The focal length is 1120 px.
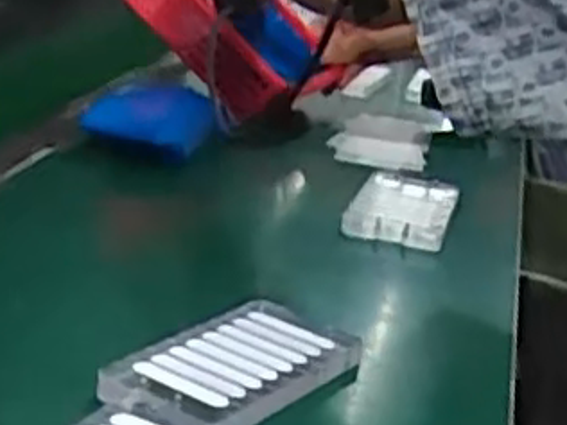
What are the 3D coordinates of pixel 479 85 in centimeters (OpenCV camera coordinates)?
(11.5, -7.5, 64.4)

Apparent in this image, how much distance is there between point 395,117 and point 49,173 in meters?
0.38

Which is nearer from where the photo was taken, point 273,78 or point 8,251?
point 8,251

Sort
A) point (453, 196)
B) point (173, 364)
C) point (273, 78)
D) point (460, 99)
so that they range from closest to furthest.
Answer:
point (173, 364) < point (460, 99) < point (453, 196) < point (273, 78)

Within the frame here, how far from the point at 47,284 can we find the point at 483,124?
0.870 ft

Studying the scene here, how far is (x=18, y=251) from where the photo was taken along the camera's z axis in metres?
0.67

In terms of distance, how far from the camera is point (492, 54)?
64.5 centimetres

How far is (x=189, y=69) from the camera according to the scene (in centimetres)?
100.2

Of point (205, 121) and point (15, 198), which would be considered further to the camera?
point (205, 121)

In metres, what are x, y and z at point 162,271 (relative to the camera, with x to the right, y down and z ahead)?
(-0.073, 0.036, 0.686)

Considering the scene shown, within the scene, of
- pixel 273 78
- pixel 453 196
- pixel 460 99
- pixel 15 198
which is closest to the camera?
pixel 460 99

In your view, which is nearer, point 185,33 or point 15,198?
point 15,198

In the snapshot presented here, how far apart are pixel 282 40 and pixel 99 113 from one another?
0.20 m

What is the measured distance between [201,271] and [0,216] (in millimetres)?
125

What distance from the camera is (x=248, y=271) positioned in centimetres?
69.4

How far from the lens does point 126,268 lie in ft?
2.23

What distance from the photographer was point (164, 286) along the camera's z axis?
67.2cm

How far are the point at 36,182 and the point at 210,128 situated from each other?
0.16 metres

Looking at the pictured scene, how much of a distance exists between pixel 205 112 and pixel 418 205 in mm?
201

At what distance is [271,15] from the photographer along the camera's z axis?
1001 mm

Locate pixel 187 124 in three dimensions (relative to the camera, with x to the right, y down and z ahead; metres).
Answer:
(-0.072, -0.067, 0.858)

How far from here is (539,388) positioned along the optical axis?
28.54 inches

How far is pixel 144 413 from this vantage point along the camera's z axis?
18.37 inches
